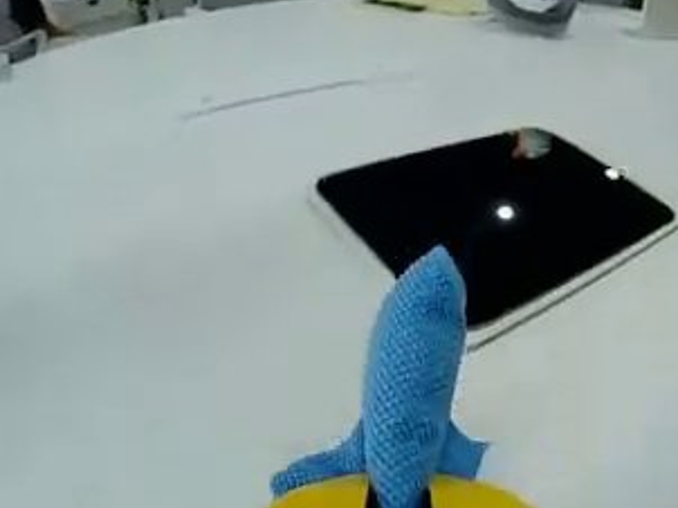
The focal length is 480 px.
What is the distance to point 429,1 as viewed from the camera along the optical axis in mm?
940

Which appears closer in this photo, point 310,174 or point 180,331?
point 180,331

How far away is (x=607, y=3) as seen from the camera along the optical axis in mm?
1387

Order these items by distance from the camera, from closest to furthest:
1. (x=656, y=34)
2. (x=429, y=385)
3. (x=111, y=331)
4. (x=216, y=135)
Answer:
1. (x=429, y=385)
2. (x=111, y=331)
3. (x=216, y=135)
4. (x=656, y=34)

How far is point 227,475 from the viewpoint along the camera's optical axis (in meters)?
0.17

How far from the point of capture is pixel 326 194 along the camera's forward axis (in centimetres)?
30.8

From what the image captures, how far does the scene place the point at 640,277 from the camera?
24.5cm

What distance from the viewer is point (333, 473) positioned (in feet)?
0.35

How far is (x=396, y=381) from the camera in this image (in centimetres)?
11.3

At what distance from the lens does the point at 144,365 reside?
21.0cm

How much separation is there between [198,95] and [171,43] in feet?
1.00

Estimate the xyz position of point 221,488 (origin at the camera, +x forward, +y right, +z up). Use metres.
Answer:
(0.163, -0.047, -0.089)

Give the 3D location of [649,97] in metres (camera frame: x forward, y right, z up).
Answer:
(0.514, 0.412, 0.216)

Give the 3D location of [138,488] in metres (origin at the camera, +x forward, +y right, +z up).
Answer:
(0.161, -0.083, -0.092)

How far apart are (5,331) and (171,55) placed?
0.53m

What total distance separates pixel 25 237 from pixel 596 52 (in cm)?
83.8

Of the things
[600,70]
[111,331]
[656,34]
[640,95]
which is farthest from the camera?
[656,34]

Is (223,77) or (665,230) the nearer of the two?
(665,230)

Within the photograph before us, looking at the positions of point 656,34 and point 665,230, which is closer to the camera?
point 665,230

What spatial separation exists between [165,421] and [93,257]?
0.14m

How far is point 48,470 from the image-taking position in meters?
0.16

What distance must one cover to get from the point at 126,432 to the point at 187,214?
0.16 m
